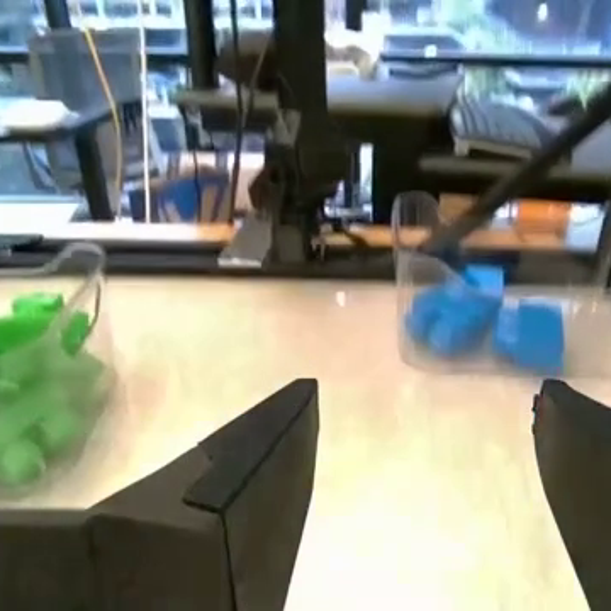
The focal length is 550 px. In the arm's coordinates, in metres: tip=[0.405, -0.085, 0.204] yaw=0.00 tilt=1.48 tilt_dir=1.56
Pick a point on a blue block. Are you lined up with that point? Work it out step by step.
Blue block: at (528, 338)
Going straight down, the gripper lands: below the image
Offset right in the image ≈ 0.134 m
Offset up in the image ≈ 0.318 m
Image right, in the arm's axes = (cos(yaw), sin(yaw)) = (cos(0.00), sin(0.00)) = (1.000, 0.000)
Image up, in the arm's axes = (-sin(yaw), cos(yaw)) = (0.000, 1.000)
Move = offset right * image right + offset up * image up = 0.134 * (1.000, 0.000) + 0.318 * (0.000, 1.000) = (0.134, 0.318) m
Goal = tip + move = (0.405, -0.085) + (0.134, 0.318) = (0.539, 0.233) m
Distance to move = sqrt(0.134^2 + 0.318^2) = 0.345 m
Lined up (within 0.02 m)? 0.345 >= 0.02, so no
